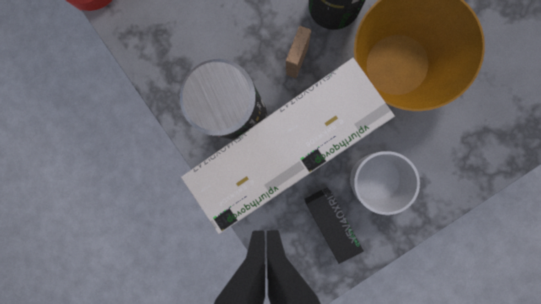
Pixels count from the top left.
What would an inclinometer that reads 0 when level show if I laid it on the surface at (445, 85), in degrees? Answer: ~63°
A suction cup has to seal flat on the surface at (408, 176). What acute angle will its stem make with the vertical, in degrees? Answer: ~85°
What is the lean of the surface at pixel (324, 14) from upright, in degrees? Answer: ~0°
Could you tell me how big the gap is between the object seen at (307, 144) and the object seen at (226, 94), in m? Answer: ~0.004 meters
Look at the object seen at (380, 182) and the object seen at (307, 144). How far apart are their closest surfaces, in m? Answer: ~0.029 meters
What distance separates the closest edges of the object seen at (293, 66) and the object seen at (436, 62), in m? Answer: ~0.047 meters
